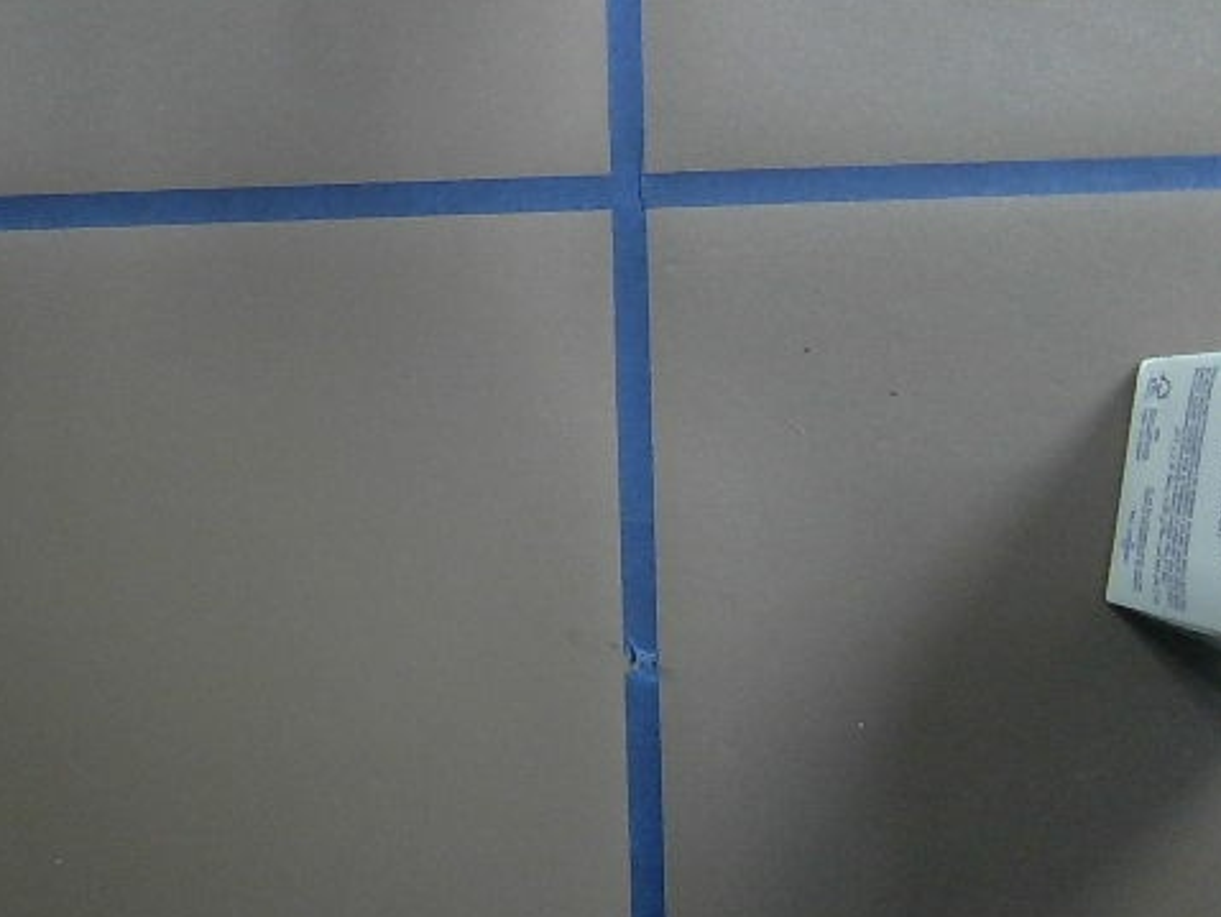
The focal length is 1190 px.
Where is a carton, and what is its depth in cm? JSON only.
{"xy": [1189, 504], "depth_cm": 30.4}
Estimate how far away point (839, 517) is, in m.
0.336
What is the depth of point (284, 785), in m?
0.339
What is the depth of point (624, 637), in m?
0.337
